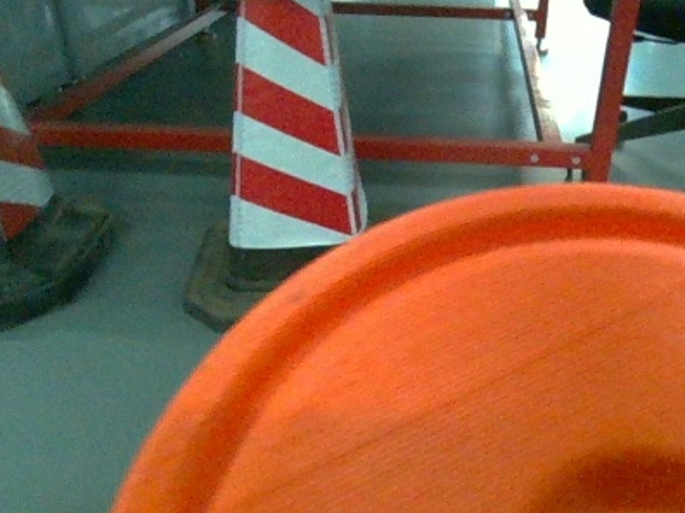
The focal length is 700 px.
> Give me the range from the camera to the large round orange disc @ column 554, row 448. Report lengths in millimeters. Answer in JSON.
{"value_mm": 84}
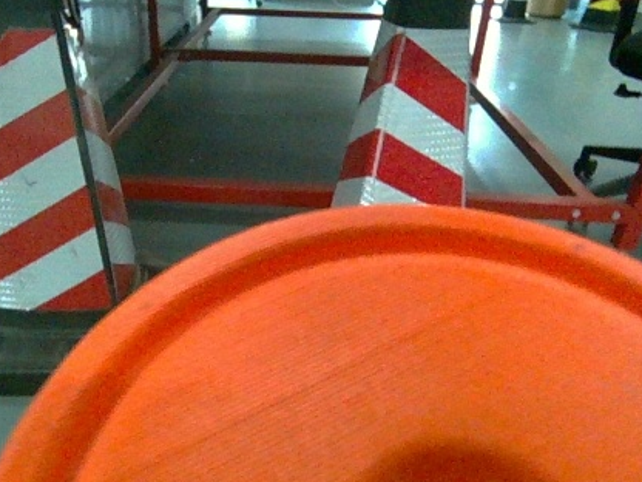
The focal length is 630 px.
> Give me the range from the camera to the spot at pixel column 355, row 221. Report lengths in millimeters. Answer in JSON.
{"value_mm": 106}
